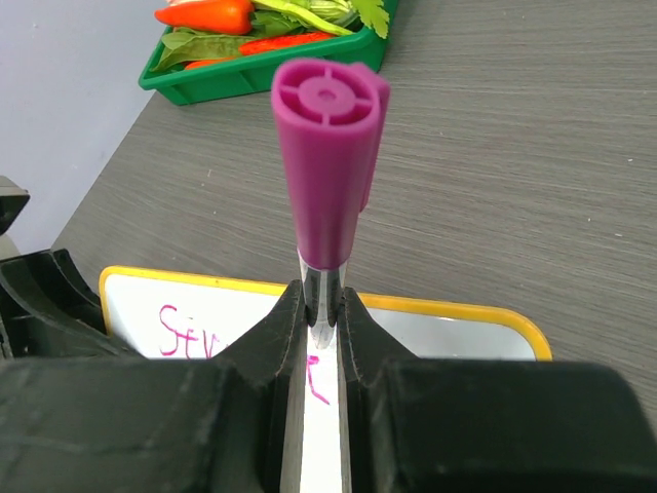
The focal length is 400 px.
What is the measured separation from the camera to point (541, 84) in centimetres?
36.4

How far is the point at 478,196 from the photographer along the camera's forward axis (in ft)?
1.14

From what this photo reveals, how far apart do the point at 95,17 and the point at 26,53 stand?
0.384 feet

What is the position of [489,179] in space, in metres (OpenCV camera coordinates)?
(0.138, -0.058, 0.348)

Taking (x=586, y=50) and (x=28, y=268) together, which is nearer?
(x=28, y=268)

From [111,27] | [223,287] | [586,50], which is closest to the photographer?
[223,287]

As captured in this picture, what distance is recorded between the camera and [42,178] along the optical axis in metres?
0.61

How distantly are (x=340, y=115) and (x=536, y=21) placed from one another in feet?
1.49

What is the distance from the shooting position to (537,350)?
0.16 metres

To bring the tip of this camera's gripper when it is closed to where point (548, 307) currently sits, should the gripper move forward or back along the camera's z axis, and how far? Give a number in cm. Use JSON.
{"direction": "forward", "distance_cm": 13.9}

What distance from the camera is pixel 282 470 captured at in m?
0.07

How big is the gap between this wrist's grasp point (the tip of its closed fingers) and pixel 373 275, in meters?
0.21

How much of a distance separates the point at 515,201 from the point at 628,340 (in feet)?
0.42

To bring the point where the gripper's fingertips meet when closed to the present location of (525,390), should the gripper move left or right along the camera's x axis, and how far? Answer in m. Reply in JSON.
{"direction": "right", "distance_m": 0.019}

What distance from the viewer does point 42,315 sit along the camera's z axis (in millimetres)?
273

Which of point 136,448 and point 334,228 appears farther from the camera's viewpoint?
point 334,228

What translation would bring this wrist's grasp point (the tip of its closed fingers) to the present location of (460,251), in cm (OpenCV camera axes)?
(11.1, -1.4, 18.4)

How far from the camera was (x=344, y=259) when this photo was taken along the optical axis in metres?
0.09

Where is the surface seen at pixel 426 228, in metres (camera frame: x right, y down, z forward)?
(0.085, -0.016, 0.355)

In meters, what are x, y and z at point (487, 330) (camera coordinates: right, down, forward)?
(0.065, 0.035, 0.167)

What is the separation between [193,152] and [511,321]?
495 millimetres

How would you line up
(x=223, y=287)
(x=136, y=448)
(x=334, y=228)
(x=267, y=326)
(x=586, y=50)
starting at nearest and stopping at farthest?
(x=136, y=448)
(x=334, y=228)
(x=267, y=326)
(x=223, y=287)
(x=586, y=50)

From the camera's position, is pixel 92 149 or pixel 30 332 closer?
pixel 30 332

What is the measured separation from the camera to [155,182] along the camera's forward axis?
22.13 inches

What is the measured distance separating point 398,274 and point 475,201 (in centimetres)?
9.1

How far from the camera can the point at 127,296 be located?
0.935 feet
